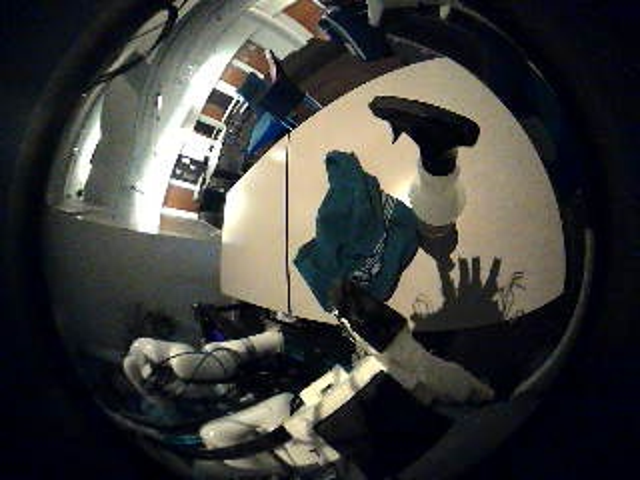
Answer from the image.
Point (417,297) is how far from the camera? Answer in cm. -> Roughly 26.8 cm
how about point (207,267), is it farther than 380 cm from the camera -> No
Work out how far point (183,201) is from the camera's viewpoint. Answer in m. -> Roughly 3.508 m
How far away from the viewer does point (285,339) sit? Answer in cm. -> Roughly 56.3 cm
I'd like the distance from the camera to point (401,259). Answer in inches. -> Roughly 11.0 in
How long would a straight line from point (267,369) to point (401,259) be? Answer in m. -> Roughly 0.727 m
